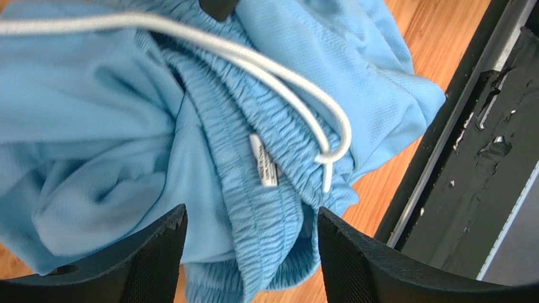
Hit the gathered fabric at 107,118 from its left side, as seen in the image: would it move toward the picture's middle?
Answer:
yes
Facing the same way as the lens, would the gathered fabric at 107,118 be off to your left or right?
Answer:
left
